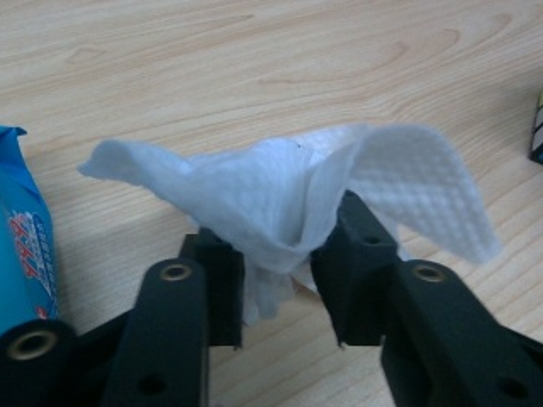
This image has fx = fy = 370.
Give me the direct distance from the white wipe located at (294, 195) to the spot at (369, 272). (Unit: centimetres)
I'd say 3 centimetres.

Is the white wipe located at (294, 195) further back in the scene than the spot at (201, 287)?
yes

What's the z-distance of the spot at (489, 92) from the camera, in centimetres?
Somewhere near 21 centimetres.

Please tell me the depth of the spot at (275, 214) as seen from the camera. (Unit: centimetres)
Estimated at 9 centimetres.

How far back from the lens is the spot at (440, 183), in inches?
Looks like 4 inches.

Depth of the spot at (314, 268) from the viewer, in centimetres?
Close to 10 centimetres.

